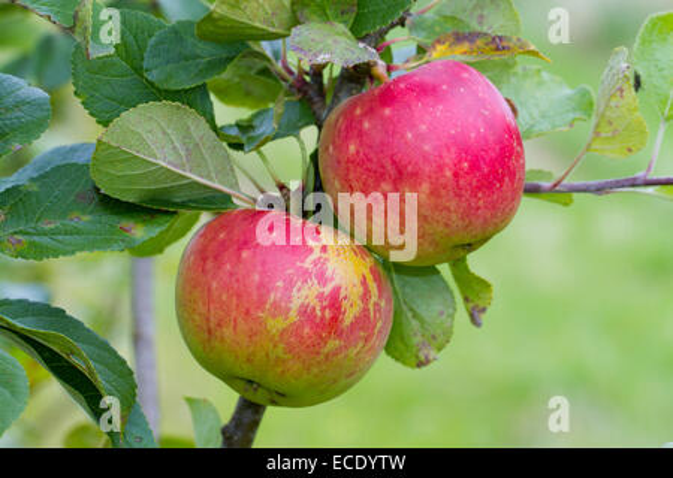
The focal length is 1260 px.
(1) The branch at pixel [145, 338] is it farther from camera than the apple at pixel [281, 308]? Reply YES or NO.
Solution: YES.
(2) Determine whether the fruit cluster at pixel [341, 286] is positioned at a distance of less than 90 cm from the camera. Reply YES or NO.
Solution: YES.
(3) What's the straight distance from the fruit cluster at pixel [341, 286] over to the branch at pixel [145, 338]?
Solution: ~21.8 cm.
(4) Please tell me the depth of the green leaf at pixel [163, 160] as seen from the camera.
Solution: ~42.9 cm.
